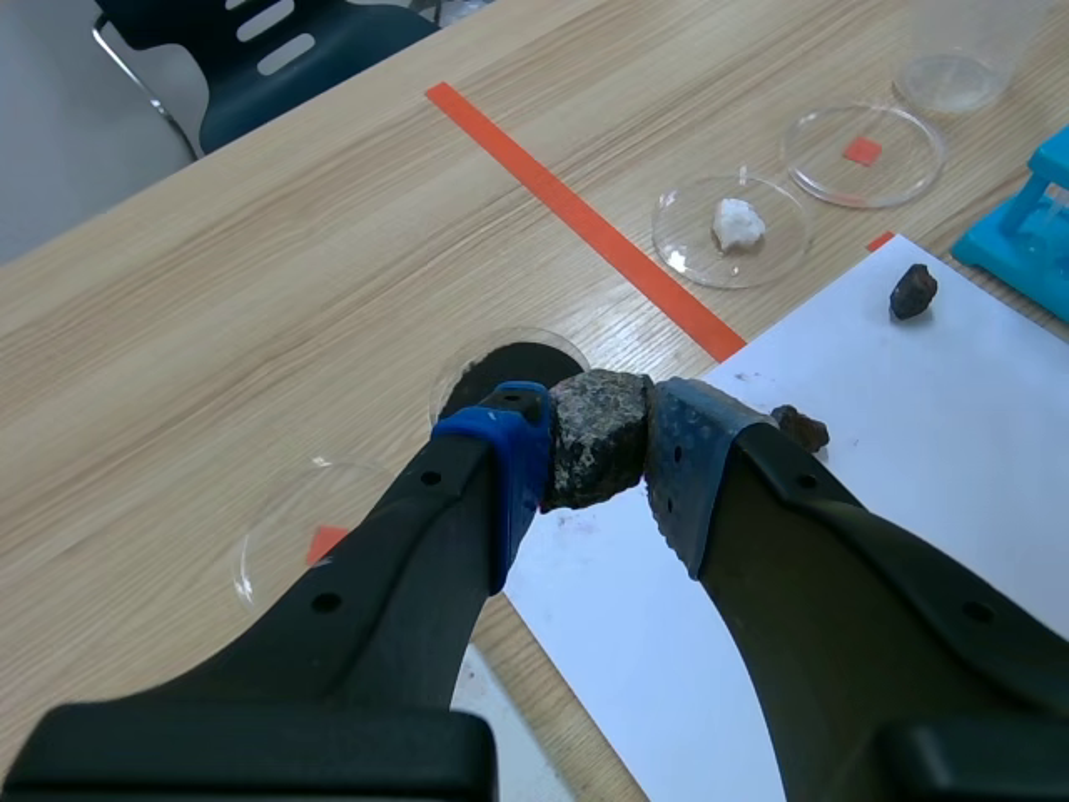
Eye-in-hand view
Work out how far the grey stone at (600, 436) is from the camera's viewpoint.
approx. 14.1 centimeters
